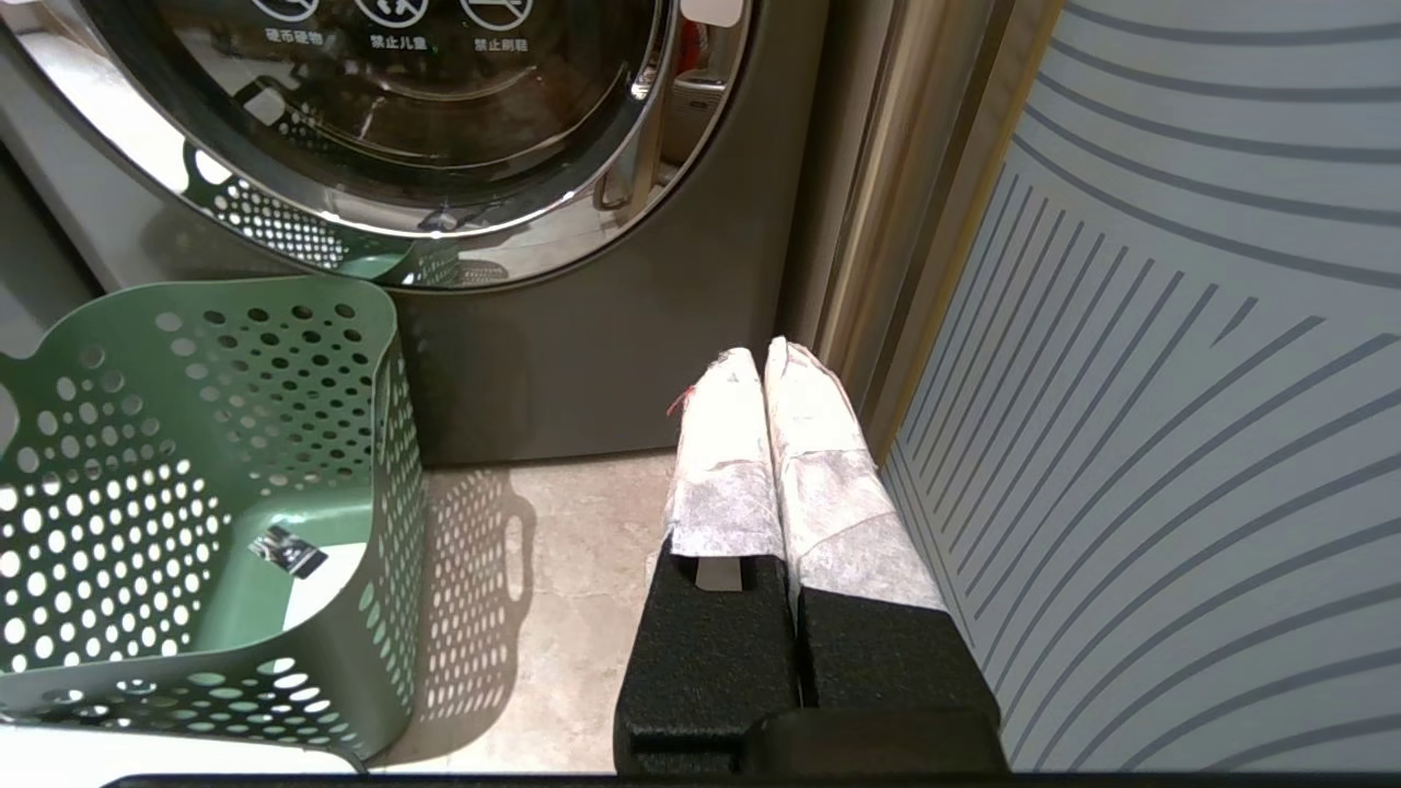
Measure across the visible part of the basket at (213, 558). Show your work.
Physical size ≈ 39.1 cm
Endpoints: (213, 281), (213, 738)
Apparent size = 738 - 281 = 457 px
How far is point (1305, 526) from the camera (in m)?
0.166
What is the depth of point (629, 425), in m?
0.869
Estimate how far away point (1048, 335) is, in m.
0.259
